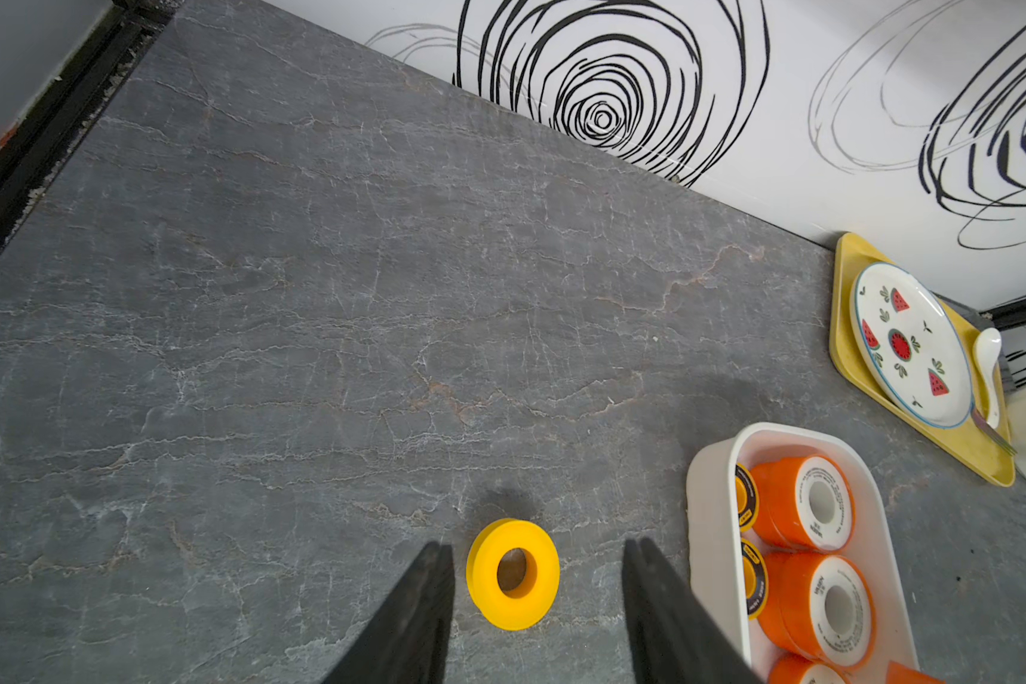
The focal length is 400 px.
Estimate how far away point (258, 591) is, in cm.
22.8
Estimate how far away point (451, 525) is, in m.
0.273
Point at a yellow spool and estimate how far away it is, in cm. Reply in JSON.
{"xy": [515, 610], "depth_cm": 24.8}
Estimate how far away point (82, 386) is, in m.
0.230
